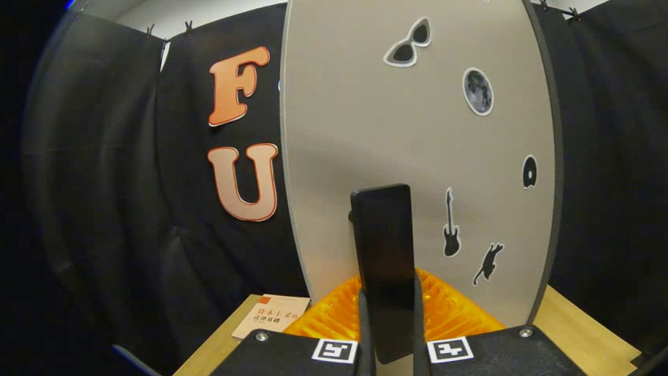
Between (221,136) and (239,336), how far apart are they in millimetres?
704

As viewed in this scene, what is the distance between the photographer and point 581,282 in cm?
67.9

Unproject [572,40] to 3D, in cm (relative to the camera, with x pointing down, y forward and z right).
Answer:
(-69.9, 54.2, 95.2)

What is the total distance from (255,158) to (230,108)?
0.713ft

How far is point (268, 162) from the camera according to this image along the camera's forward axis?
76.1 cm

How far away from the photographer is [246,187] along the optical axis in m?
0.791

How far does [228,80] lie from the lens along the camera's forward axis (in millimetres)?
769

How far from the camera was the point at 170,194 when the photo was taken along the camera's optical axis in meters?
0.841

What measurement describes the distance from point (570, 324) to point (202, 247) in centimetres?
120.5

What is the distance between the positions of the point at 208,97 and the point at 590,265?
1716 millimetres

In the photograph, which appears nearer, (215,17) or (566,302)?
(566,302)

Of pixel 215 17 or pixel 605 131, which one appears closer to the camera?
pixel 605 131

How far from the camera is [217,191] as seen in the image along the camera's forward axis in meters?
0.817

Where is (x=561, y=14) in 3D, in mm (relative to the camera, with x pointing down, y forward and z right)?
(-867, 523, 937)

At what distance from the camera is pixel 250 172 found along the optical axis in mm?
781

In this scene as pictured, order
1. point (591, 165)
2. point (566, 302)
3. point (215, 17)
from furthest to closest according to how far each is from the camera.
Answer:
point (215, 17), point (591, 165), point (566, 302)

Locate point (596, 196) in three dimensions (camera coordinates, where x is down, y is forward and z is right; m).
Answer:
(0.077, 0.626, 1.011)

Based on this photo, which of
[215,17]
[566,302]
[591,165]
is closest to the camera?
[566,302]

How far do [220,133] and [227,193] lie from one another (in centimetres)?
22.4

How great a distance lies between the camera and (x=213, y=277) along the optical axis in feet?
2.857

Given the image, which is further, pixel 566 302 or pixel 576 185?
pixel 576 185

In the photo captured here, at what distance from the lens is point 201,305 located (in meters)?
0.845

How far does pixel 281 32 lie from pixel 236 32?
0.676 ft
